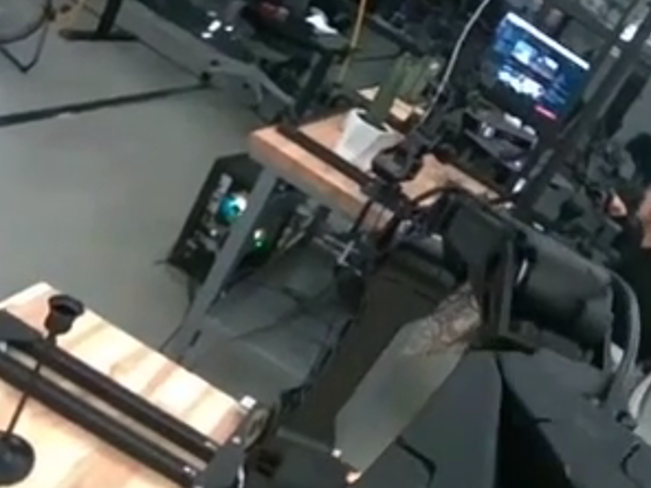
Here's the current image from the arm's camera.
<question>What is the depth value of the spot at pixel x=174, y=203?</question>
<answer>About 11.6 ft.</answer>
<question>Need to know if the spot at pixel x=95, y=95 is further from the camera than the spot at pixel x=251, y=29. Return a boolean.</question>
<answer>False</answer>
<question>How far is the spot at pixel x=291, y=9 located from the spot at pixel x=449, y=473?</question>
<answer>About 15.9 ft.</answer>
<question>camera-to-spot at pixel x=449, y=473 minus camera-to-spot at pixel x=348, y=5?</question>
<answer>About -15.2 ft.</answer>
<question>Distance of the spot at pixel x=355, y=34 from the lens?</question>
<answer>About 15.4 ft.</answer>
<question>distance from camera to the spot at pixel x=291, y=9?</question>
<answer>About 15.3 ft.</answer>
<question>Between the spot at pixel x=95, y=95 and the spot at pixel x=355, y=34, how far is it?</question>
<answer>About 5.3 ft.</answer>
